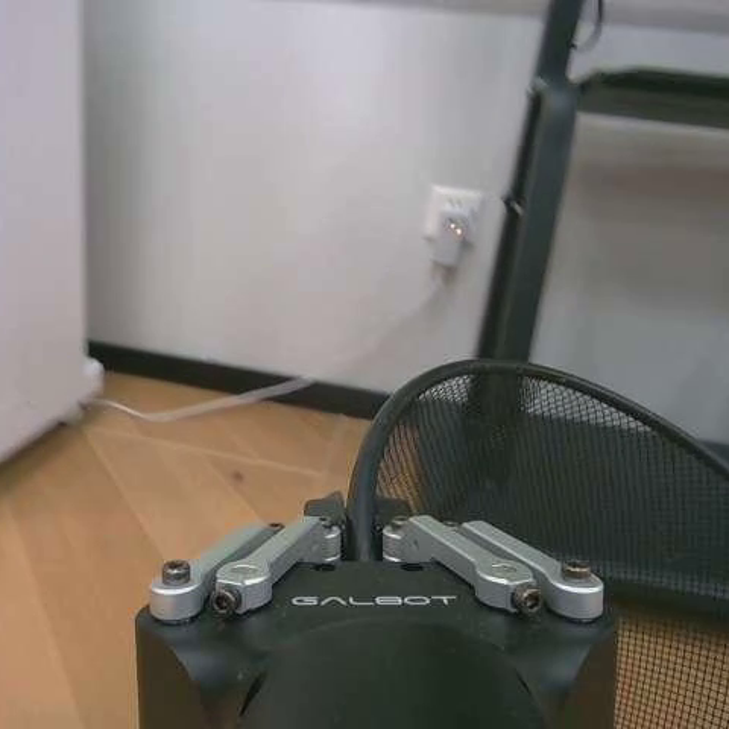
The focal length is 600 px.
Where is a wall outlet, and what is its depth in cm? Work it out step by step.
Pixel: (448, 201)
Endpoints: (425, 211), (478, 217)
Size in pixels = sqrt((478 - 425)^2 + (217 - 211)^2) = 53 px
Actual size ≈ 8.7 cm
Depth = focal length * actual size / size in pixels = 600 * 8.7 / 53 = 98.5 cm
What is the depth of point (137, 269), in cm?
112.8
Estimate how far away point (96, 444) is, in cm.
93.3
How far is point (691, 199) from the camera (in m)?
0.920
